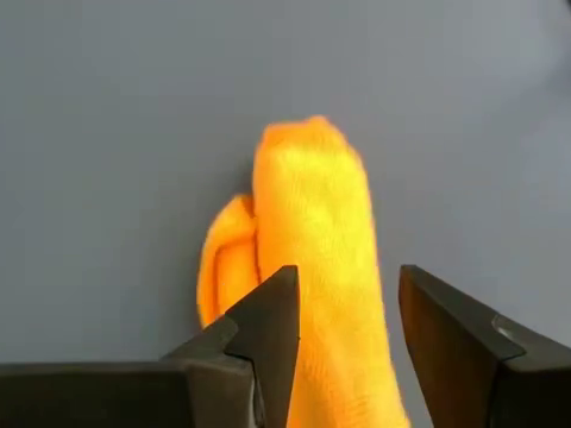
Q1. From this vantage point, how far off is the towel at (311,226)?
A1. The camera is 0.154 m from the towel at (311,226).

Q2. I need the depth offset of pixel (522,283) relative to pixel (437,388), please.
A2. Estimated 0.223 m.

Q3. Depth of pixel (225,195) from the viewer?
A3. Roughly 0.184 m from the viewpoint.

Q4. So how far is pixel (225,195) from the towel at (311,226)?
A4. roughly 0.051 m

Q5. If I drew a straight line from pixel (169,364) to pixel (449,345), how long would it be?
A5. Just about 0.057 m.

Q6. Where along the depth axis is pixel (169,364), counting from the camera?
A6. Looks like 0.037 m.

